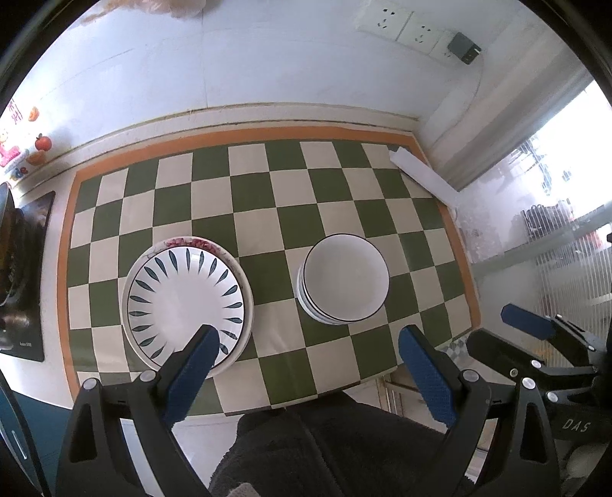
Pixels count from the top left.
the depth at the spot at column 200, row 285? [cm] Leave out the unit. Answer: 32.1
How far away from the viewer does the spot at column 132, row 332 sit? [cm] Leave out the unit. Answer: 25.5
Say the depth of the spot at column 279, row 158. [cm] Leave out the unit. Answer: 44.1
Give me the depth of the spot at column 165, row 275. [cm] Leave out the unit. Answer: 30.8
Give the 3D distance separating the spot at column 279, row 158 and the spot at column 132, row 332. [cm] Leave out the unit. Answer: 40.8
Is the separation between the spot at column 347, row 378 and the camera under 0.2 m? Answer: no
